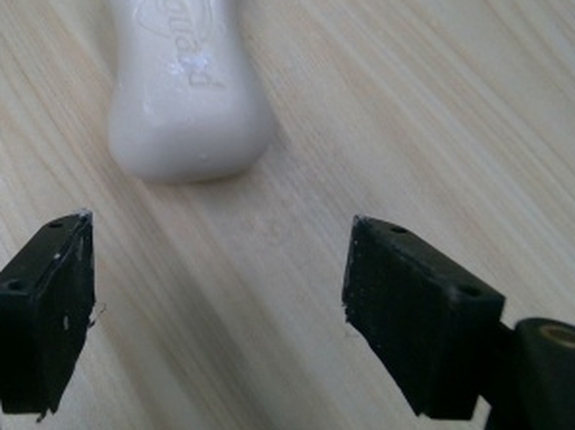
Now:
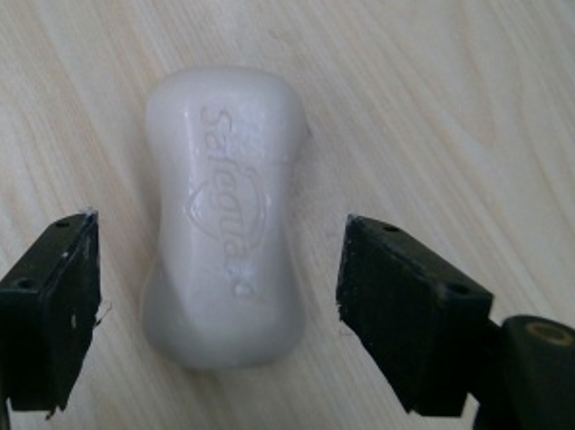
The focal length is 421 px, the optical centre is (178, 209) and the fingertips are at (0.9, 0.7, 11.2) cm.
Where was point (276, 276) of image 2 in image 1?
[231, 65]
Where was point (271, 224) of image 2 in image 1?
[218, 21]
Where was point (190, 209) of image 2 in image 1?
[138, 17]
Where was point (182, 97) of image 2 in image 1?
out of view
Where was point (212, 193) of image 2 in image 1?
out of view
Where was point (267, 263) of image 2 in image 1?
[219, 53]
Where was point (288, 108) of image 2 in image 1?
out of view
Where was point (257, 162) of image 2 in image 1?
out of view
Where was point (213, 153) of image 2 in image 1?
out of view
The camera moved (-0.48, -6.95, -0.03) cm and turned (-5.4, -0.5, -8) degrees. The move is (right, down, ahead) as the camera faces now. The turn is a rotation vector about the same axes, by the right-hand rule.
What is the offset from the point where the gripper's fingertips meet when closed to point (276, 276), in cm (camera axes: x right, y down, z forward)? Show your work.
In image 1: (231, 65)
Lens distortion: small
Corrected for the turn = (231, 65) rotated by (5.4, 0.5, 8) degrees = (260, 29)
Disparity in y = 29 - 276 = -247 px
Pixels from centre = 29 - 209 = -180 px
Depth = (focal length * move down - pixels from centre * move ahead) / disparity = (421 * (-6.95) - (-180) * (-0.03)) / (-247) = (-2925.95 - 5.4) / (-247) = -2931.35 / (-247) = 11.9 cm
Right of the camera = (x - centre x) * depth / focal length = (276 - 178) * 11.9 / 421 = 2.8 cm
Down from the camera = (y - centre y) * depth / focal length = (276 - 209) * 11.9 / 421 = 1.9 cm
Offset = (right, down, depth) - fingertips = (2.8, 1.9, 11.9) - (0.9, 0.7, 11.2) = (1.9, 1.2, 0.7) cm
Between the fingers? maybe
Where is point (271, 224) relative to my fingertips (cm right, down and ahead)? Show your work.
In image 1: (218, 21)
Lens distortion: small
Corrected for the turn = (218, 21) rotated by (5.4, 0.5, 8) degrees = (254, -21)
Disparity in y = -21 - 224 = -245 px
Pixels from centre = -21 - 209 = -230 px
Depth = (focal length * move down - pixels from centre * move ahead) / disparity = (421 * (-6.95) - (-230) * (-0.03)) / (-245) = (-2925.95 - 6.9) / (-245) = -2932.85 / (-245) = 12.0 cm
Right of the camera = (x - centre x) * depth / focal length = (271 - 178) * 12.0 / 421 = 2.7 cm
Down from the camera = (y - centre y) * depth / focal length = (224 - 209) * 12.0 / 421 = 0.4 cm
Offset = (right, down, depth) - fingertips = (2.7, 0.4, 12.0) - (0.9, 0.7, 11.2) = (1.8, -0.3, 0.8) cm
Between the fingers? maybe
